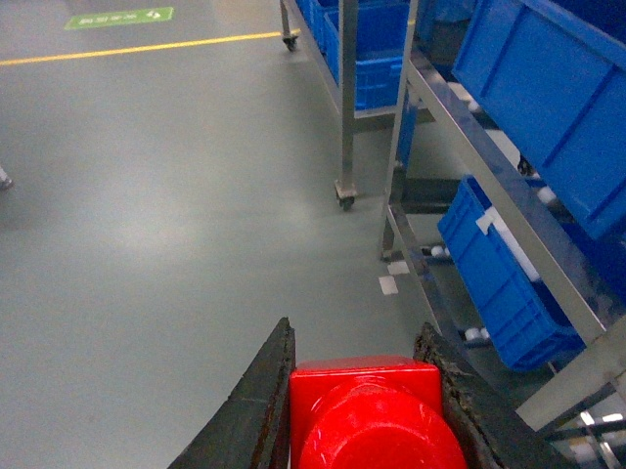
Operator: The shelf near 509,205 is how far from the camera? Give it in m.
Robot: 0.531
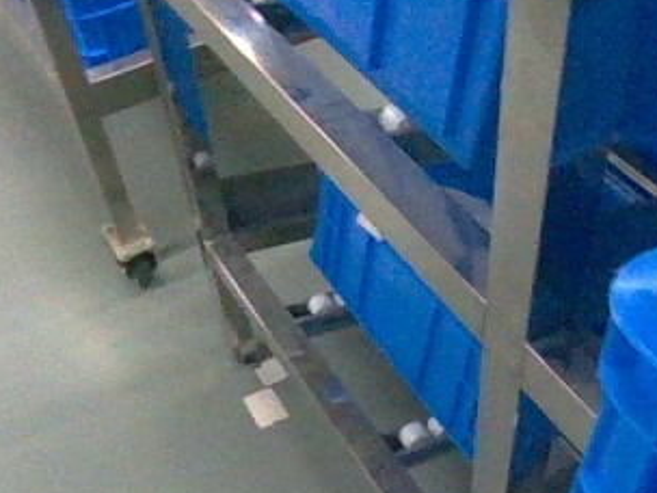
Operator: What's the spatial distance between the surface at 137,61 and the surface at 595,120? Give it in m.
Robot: 1.027
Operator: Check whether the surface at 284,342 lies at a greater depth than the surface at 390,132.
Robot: yes
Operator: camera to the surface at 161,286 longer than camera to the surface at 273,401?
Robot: yes
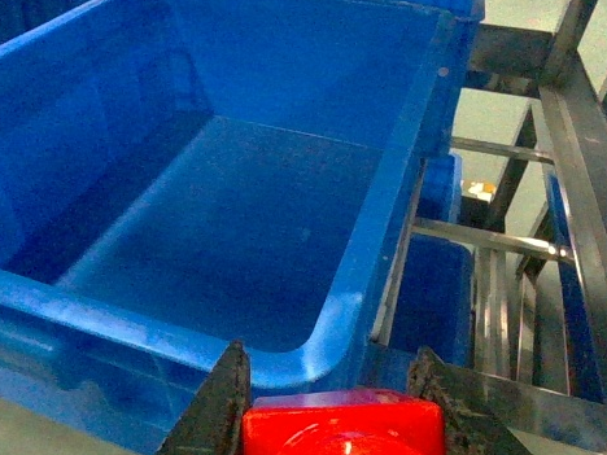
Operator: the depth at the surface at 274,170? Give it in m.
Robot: 0.568
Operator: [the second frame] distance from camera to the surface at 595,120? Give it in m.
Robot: 0.406
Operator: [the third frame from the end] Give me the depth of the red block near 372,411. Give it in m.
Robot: 0.065
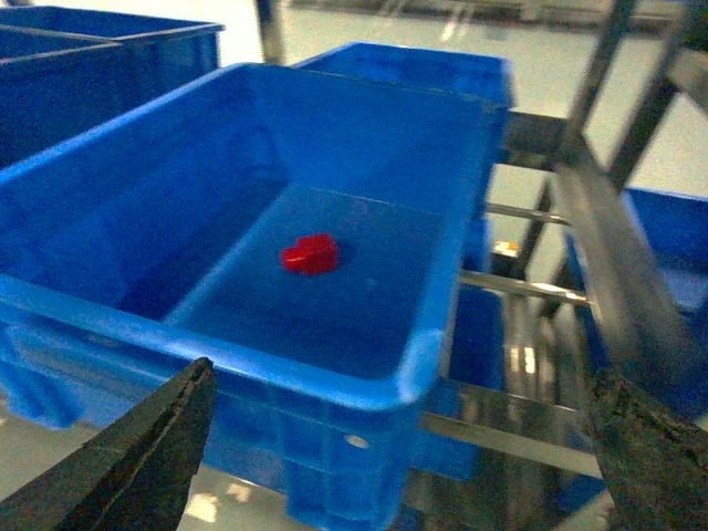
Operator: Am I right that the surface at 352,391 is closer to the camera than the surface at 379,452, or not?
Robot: yes
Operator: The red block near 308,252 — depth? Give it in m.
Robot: 0.491
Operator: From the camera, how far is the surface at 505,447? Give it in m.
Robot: 0.375
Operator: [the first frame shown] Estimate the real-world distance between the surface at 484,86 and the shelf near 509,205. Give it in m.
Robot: 0.242
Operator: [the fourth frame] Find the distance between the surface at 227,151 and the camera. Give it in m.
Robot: 0.563
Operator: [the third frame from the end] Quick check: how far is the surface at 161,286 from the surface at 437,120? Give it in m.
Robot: 0.996
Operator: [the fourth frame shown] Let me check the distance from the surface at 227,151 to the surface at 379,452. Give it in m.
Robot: 0.461
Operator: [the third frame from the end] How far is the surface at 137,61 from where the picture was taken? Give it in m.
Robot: 1.329
